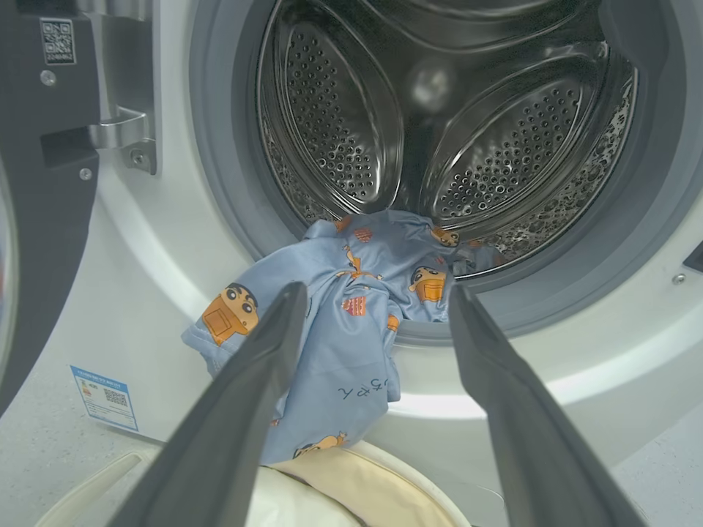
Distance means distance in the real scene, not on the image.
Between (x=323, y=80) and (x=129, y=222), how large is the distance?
372 mm

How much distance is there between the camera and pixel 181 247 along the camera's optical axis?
315 millimetres

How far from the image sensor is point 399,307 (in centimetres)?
33.5

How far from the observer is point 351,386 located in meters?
0.290

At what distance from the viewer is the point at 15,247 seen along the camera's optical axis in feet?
0.682

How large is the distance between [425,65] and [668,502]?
0.892 m

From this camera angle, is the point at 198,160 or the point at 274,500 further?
the point at 274,500

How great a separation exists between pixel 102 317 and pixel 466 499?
473mm

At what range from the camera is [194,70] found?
227mm

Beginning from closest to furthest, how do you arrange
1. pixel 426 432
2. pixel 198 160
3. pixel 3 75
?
pixel 3 75 < pixel 198 160 < pixel 426 432

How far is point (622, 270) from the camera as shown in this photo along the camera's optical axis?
0.807 ft

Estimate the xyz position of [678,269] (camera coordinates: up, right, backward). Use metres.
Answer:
(-0.005, 0.241, -0.239)

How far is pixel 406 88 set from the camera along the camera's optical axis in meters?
0.519

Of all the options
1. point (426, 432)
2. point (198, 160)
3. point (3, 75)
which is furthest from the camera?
point (426, 432)

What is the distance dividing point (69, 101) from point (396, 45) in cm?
42.4

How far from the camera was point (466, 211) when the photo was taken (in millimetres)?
631

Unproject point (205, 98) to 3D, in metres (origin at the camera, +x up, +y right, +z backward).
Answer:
(0.107, -0.094, -0.237)

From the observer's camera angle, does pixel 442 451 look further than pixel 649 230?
Yes

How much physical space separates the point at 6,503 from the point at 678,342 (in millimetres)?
717

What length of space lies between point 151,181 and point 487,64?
1.480 feet

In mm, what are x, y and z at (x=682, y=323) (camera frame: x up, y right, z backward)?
(-48, 263, -258)

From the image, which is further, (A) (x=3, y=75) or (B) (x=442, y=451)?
(B) (x=442, y=451)

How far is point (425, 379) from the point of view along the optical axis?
35.9cm
